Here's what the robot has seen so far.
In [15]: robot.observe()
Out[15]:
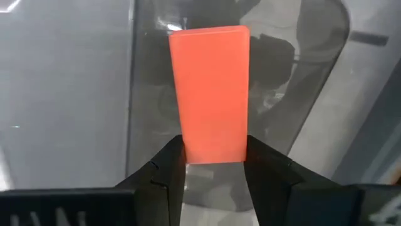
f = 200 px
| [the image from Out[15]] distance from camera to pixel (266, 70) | 13 centimetres |
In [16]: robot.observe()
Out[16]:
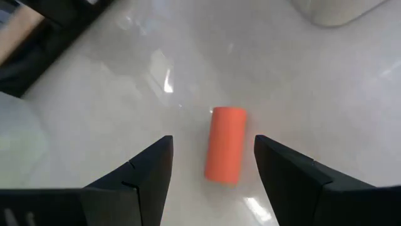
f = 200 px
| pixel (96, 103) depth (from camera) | 27 centimetres |
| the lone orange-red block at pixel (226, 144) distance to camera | 17 centimetres |
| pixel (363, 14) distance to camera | 18 centimetres |
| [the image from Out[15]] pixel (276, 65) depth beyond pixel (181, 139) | 3 centimetres |
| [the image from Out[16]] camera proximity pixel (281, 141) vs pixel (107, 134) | pixel (281, 141) |
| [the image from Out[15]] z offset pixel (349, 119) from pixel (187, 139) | 4 centimetres |
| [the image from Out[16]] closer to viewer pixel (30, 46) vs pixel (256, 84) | pixel (256, 84) |
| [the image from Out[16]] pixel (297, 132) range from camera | 18 centimetres |
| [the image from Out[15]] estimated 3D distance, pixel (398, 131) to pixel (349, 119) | 3 centimetres |
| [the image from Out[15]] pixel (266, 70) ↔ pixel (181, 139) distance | 7 centimetres |
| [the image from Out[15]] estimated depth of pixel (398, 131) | 13 centimetres |
